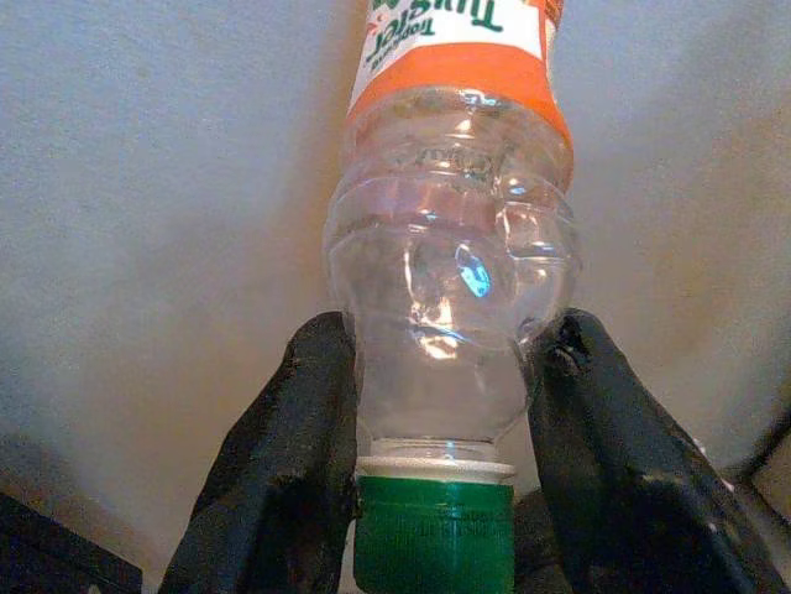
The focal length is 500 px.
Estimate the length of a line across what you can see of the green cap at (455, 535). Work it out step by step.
Real size ≈ 2.7 cm
Edges: (356, 535), (512, 535)
Size in pixels = 512 - 356 = 156 px
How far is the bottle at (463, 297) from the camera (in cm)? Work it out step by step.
Real size ≈ 4.3 cm
Edges: (335, 297), (569, 297)
Size in pixels = 569 - 335 = 234 px
Depth = focal length * real size / size in pixels = 500 * 4.3 / 234 = 9.2 cm
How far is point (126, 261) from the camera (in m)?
0.219
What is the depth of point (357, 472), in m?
0.086
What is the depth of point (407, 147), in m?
0.100
